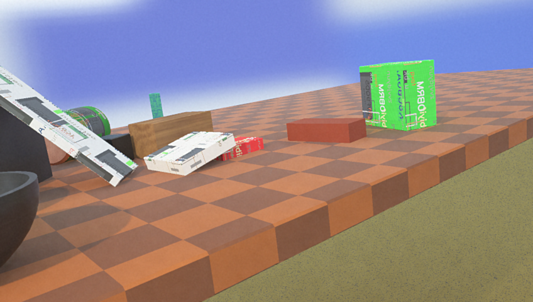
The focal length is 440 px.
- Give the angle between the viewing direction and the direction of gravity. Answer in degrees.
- 79°.
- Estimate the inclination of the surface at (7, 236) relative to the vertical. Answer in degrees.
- 29°.
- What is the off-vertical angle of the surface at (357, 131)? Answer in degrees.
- 0°.
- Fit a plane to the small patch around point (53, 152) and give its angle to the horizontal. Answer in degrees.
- 90°.
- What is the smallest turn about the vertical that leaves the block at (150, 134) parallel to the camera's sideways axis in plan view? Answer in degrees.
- 54°.
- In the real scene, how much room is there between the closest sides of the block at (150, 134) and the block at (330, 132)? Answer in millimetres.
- 124 mm.
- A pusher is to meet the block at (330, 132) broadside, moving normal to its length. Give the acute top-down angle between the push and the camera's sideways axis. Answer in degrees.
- 46°.
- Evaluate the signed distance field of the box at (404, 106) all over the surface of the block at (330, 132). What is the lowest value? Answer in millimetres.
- 50 mm.
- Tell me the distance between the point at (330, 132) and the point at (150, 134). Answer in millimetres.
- 235 mm.
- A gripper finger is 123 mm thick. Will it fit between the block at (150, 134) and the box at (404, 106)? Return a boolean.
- True
